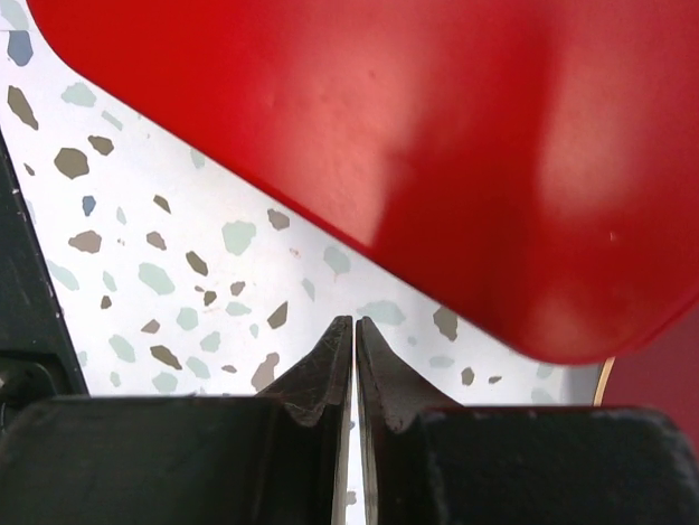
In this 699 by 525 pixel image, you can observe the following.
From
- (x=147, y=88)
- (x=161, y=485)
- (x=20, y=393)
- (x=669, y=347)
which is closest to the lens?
(x=161, y=485)

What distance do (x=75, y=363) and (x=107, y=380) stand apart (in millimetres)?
22

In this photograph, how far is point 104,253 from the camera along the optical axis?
22.7 cm

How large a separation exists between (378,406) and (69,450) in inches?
2.08

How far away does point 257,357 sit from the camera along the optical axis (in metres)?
0.233

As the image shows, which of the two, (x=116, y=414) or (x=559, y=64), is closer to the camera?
(x=116, y=414)

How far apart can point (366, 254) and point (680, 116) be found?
2.95 inches

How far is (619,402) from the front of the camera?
0.631 ft

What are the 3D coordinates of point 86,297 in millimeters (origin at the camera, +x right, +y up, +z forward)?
(-145, -19, 243)

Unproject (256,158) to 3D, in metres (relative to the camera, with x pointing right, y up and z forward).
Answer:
(-0.023, 0.026, 0.112)

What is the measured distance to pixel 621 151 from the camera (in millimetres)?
95

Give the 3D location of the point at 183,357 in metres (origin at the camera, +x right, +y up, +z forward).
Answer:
(-0.092, -0.053, 0.245)

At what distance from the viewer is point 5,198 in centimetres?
22.5

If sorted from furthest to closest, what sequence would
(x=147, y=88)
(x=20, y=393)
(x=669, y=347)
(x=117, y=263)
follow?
(x=20, y=393) > (x=117, y=263) > (x=669, y=347) > (x=147, y=88)

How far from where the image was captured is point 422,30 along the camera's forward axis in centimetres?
9.5

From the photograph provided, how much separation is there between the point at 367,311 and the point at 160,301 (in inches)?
4.38

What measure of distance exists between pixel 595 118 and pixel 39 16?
14.0 cm

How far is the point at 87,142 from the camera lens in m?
0.203

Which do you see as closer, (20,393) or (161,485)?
(161,485)

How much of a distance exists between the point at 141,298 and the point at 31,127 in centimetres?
9.4

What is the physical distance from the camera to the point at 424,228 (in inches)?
4.31

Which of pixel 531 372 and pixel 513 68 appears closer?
pixel 513 68

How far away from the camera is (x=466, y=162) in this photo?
102 mm
